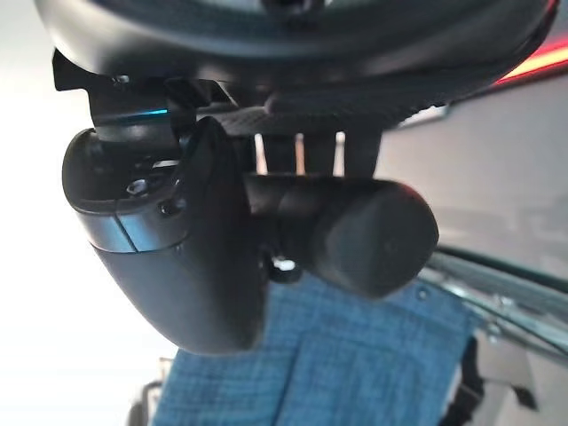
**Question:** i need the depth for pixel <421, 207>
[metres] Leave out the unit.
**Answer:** 0.080

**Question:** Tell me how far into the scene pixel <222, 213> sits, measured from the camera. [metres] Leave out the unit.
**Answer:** 0.069

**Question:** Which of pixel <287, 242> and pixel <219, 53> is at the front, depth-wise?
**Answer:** pixel <219, 53>

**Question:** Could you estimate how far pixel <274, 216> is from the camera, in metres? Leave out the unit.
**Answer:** 0.090

